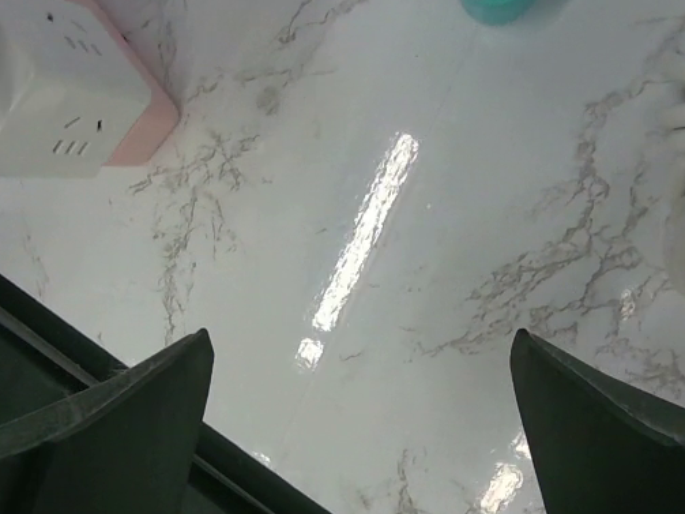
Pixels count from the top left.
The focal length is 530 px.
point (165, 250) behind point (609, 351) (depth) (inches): 3.1
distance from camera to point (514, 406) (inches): 8.9
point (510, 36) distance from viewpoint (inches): 8.5
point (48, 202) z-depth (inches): 12.6
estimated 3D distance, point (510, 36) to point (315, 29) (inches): 3.5
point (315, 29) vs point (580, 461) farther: point (315, 29)
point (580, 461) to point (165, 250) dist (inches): 9.5
